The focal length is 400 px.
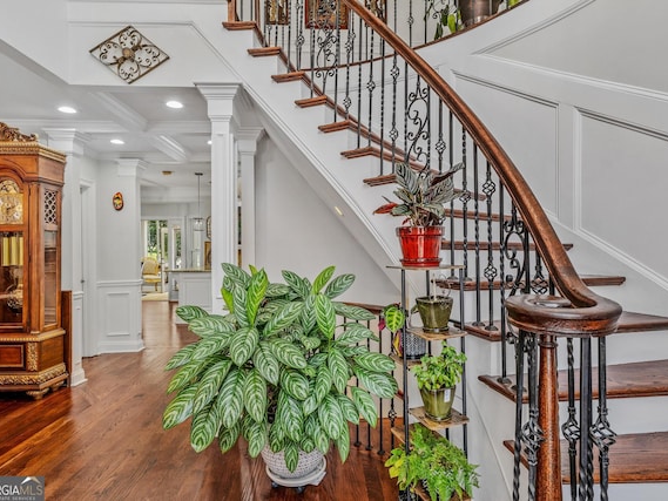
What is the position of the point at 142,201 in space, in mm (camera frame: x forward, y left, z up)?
(9879, 4623, 1195)

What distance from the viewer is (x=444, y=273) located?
2.07 metres

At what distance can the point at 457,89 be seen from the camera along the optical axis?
10.6 feet

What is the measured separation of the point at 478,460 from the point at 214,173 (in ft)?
7.66

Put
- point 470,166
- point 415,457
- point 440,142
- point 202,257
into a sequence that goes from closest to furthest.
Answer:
point 415,457, point 440,142, point 470,166, point 202,257

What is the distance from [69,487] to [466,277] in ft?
7.73

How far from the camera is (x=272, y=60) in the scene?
2765mm

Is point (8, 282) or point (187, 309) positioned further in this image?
point (8, 282)

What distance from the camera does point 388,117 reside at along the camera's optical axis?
361 centimetres

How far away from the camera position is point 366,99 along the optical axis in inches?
147

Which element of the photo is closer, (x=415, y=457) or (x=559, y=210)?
(x=415, y=457)

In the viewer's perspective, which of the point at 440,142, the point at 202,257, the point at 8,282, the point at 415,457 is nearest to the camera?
the point at 415,457

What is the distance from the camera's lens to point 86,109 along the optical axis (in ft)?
11.8

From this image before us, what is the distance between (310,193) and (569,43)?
250 cm

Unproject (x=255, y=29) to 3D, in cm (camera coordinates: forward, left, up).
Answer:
(285, 55, 156)

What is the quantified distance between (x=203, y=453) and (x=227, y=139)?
6.81ft

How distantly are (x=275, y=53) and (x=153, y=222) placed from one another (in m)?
10.4

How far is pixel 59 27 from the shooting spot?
2.73m

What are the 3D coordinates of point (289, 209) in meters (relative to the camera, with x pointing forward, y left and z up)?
(4.18, 0.46, 0.43)

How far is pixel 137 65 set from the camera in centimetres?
282

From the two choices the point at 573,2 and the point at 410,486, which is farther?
the point at 573,2

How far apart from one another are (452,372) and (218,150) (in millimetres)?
2114

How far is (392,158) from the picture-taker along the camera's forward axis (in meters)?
2.31
